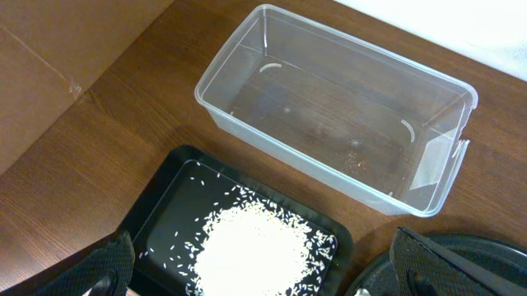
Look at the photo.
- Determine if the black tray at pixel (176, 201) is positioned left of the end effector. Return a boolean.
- true
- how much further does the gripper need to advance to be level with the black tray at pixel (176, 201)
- roughly 24.4 cm
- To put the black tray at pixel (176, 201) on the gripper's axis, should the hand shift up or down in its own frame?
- down
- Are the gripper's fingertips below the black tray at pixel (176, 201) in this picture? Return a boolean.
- true
